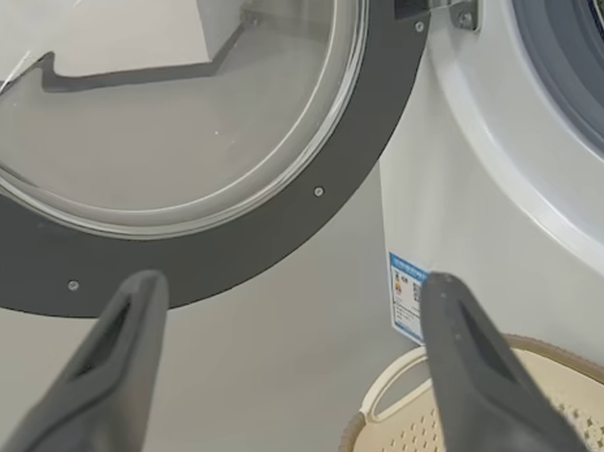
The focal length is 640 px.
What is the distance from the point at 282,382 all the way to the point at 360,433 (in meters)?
0.226

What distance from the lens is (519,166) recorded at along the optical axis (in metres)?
0.498

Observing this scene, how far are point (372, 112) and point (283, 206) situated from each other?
3.71 inches

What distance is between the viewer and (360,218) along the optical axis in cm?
94.0

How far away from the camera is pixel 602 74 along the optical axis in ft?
1.474

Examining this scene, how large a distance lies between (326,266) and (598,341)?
0.406m

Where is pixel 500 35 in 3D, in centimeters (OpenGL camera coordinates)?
(14.3, 13.8, -46.3)

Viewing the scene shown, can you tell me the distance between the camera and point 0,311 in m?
0.832

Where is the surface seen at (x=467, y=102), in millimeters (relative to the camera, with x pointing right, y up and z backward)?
(130, 98, -507)

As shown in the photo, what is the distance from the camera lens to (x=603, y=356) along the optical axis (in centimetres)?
49.8

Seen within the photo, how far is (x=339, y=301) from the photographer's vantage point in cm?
79.2

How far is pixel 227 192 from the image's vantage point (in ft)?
1.260

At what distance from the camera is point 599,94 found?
435 mm

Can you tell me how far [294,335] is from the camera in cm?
75.3

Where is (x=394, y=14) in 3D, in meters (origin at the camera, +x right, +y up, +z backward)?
(0.063, 0.146, -0.436)
